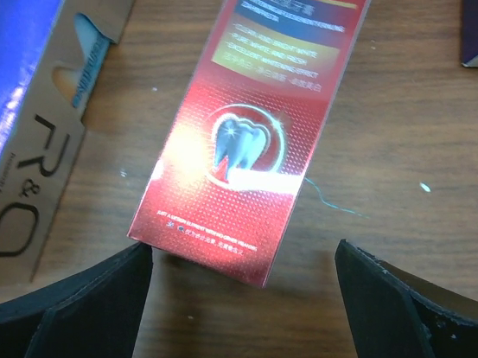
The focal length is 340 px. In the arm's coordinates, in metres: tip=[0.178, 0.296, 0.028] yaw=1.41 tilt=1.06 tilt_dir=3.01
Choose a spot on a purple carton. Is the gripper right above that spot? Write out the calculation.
Purple carton: pixel (35, 53)
Where the gripper would land: (243, 251)
Error right in the picture ≈ -0.079 m
Error up in the picture ≈ 0.073 m
Picture right, in the arm's axes = (cos(yaw), sin(yaw)) = (cos(1.41), sin(1.41)) = (0.160, 0.987)
Picture up, in the arm's axes = (-sin(yaw), cos(yaw)) = (-0.987, 0.160)
Move = error right * picture right + error up * picture up = -0.079 * (0.160, 0.987) + 0.073 * (-0.987, 0.160) = (-0.085, -0.066) m
New position = tip + move = (0.178, 0.296) + (-0.085, -0.066) = (0.093, 0.230) m
Length of the move = sqrt((-0.085)^2 + (-0.066)^2) = 0.108 m
Lined up (within 0.02 m)? 0.108 >= 0.02, so no
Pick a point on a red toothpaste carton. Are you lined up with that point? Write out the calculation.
Red toothpaste carton: pixel (217, 204)
Where the gripper would land: (243, 251)
Error right in the picture ≈ -0.009 m
Error up in the picture ≈ 0.017 m
Picture right, in the arm's axes = (cos(yaw), sin(yaw)) = (cos(1.41), sin(1.41)) = (0.160, 0.987)
Picture up, in the arm's axes = (-sin(yaw), cos(yaw)) = (-0.987, 0.160)
Move = error right * picture right + error up * picture up = -0.009 * (0.160, 0.987) + 0.017 * (-0.987, 0.160) = (-0.018, -0.006) m
New position = tip + move = (0.178, 0.296) + (-0.018, -0.006) = (0.160, 0.290) m
Length of the move = sqrt((-0.018)^2 + (-0.006)^2) = 0.019 m
Lined up (within 0.02 m)? 0.019 < 0.02, so yes
